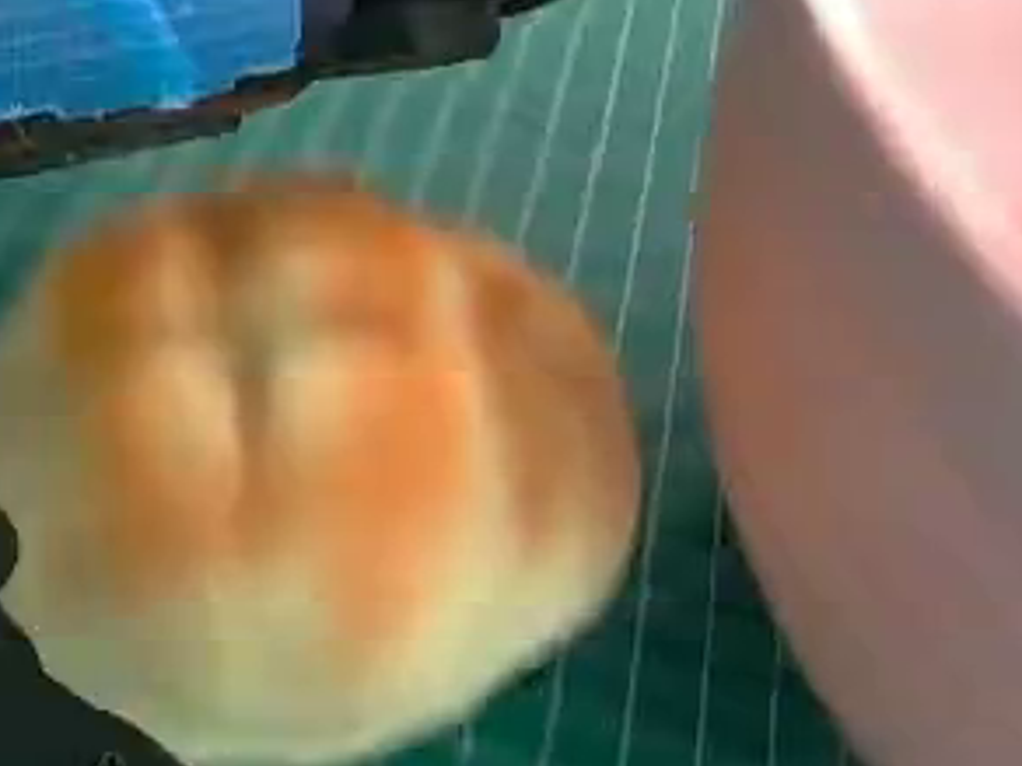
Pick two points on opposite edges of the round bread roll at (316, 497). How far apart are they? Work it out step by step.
True span ≈ 6.7 cm
Endpoints: (240, 176), (377, 755)
Span in the image = sqrt((377 - 240)^2 + (755 - 176)^2) = 595 px
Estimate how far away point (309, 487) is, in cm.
13.4
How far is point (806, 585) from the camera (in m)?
0.13
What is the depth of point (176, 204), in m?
0.16
